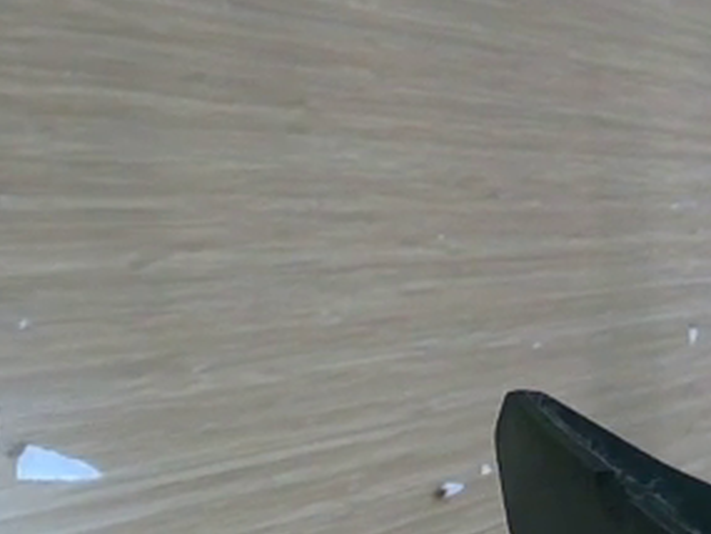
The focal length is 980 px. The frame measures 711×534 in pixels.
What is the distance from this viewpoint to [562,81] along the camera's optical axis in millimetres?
586

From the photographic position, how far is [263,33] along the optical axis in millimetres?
420

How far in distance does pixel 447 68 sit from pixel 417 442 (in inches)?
7.49

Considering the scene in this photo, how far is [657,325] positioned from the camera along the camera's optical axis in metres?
0.660

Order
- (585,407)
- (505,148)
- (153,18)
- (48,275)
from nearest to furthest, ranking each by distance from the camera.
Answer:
(48,275) < (153,18) < (505,148) < (585,407)

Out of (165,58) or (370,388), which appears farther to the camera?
(370,388)

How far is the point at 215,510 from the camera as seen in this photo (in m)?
0.394

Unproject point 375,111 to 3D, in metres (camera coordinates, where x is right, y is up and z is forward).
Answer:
(0.009, 0.074, 0.469)

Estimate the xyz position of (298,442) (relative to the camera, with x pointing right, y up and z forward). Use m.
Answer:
(-0.026, -0.077, 0.429)

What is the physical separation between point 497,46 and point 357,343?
0.632 feet

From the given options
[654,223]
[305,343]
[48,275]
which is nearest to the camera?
[48,275]

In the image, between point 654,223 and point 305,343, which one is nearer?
point 305,343

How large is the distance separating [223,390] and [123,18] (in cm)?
15.2

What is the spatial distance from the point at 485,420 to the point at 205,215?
0.686 feet

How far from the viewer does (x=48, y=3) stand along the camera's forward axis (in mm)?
346

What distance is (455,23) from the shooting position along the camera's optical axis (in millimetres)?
515

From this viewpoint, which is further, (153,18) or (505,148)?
(505,148)

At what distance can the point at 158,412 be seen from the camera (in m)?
0.375

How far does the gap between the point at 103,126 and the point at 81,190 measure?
27 millimetres

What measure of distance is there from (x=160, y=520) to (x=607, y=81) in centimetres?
40.1

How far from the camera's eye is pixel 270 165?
421 mm

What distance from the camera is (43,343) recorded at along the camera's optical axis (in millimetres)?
341

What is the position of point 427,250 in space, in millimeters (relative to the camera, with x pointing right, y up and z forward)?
(35, 8, 494)
